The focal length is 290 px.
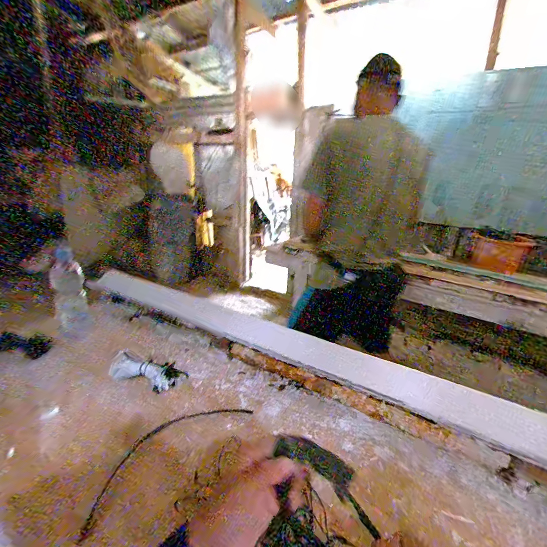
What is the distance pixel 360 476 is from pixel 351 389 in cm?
15.5

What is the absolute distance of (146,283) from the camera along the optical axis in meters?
0.633

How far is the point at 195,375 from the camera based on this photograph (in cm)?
64.3

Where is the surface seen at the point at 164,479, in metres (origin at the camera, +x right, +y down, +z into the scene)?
(-0.161, 0.304, 0.432)

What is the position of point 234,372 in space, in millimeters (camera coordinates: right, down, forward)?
(-90, 228, 677)

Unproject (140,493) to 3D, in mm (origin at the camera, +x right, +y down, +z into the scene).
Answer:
(-186, 309, 411)

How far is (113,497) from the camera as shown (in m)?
0.405

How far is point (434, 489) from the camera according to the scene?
450 millimetres

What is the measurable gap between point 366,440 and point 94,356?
52.6 centimetres

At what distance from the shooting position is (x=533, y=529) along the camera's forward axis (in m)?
0.404

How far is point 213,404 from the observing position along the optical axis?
582 mm

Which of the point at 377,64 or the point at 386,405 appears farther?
the point at 377,64

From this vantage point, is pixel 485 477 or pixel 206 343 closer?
pixel 485 477

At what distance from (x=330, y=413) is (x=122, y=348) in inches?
17.32

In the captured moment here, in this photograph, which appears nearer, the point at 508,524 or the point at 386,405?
the point at 508,524

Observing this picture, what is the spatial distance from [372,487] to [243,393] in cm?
28.4

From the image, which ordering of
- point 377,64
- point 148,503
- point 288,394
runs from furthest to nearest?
point 377,64, point 288,394, point 148,503

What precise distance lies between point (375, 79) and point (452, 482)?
1.069 metres

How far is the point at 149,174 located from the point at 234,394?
45.5cm

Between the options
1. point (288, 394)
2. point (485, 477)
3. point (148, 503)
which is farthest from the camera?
point (288, 394)

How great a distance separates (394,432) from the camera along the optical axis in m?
0.539

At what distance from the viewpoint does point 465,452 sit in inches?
18.92

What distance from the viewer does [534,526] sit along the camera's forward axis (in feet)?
1.329
